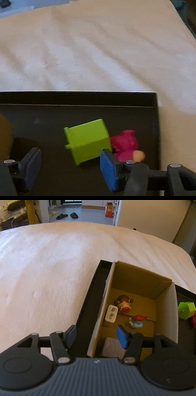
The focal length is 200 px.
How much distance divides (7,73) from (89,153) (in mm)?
291

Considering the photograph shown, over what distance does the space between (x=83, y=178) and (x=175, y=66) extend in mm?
267

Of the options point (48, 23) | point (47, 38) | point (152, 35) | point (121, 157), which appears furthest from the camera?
point (48, 23)

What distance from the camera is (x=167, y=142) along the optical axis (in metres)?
0.280

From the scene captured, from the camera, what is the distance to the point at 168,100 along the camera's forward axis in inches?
12.90

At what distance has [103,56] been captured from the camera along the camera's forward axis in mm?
419

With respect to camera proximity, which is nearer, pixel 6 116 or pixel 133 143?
pixel 133 143

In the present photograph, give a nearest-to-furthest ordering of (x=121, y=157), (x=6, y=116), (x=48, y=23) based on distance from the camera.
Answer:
(x=121, y=157) → (x=6, y=116) → (x=48, y=23)

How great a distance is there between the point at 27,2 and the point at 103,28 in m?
1.735

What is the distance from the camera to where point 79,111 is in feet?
1.075

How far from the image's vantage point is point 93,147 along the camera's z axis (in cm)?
24.9

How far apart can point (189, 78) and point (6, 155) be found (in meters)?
0.334

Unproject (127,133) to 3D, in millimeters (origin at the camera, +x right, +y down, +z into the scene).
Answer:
(39, 47, 267)

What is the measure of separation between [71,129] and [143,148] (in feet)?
0.349

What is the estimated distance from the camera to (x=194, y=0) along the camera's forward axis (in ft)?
1.728

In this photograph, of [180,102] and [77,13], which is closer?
[180,102]

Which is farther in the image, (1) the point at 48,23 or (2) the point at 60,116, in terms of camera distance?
(1) the point at 48,23

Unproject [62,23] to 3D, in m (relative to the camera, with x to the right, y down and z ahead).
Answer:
(-0.095, -0.206, 0.531)

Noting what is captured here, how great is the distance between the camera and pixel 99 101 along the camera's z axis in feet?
1.055

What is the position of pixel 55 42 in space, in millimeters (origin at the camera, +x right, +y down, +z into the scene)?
(-101, -135, 477)

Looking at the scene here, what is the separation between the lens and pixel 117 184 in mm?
89

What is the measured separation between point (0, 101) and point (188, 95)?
0.338 m

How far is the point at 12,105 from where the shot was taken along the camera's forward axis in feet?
1.144
